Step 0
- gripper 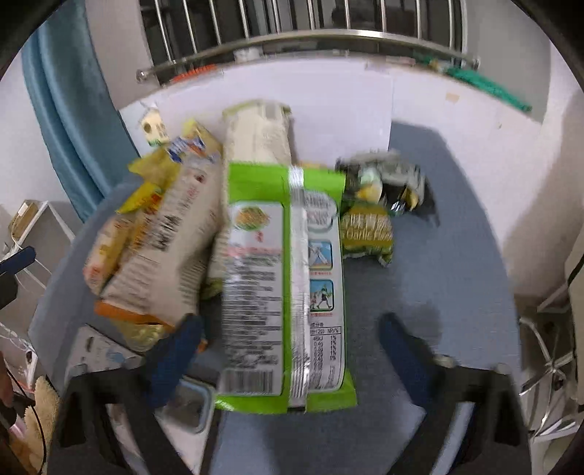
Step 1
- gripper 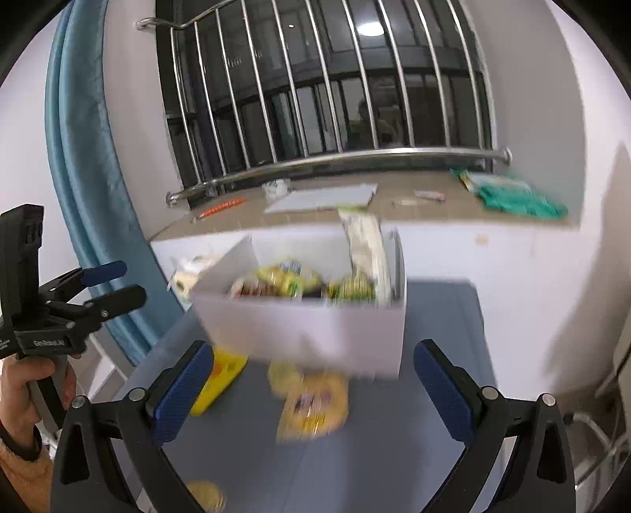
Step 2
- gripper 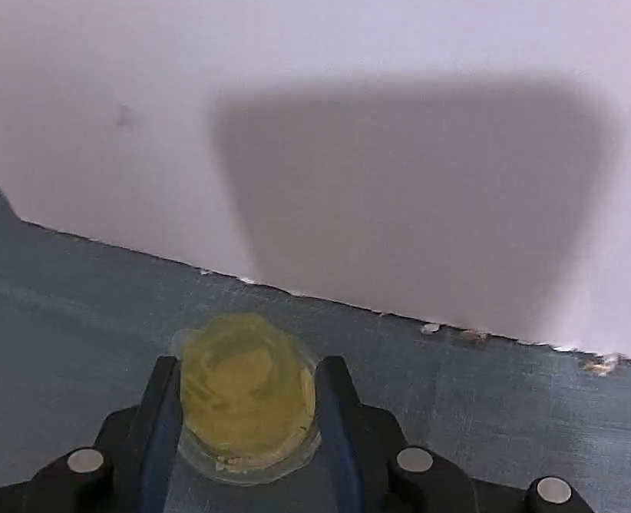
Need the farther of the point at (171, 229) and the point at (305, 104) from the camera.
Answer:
The point at (171, 229).
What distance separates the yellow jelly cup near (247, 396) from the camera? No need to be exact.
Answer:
12 cm.
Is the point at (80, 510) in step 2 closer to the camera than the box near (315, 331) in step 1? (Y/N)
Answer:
Y.
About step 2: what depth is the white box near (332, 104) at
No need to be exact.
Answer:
9 cm.
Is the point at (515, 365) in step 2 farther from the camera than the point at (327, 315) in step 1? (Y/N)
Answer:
N.
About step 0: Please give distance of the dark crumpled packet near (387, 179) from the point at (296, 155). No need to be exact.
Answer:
12 cm.
